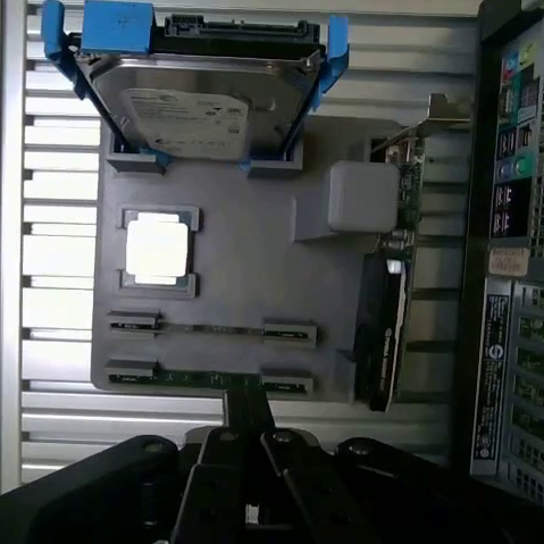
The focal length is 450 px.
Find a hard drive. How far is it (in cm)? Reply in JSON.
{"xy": [189, 118], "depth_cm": 23.2}
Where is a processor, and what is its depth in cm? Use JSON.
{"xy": [158, 248], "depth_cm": 31.0}
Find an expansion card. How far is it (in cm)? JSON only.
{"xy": [392, 328], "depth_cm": 25.0}
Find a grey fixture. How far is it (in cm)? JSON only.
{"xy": [223, 283], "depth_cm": 32.4}
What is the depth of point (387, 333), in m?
0.25
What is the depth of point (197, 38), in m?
0.17
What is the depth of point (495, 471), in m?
0.32
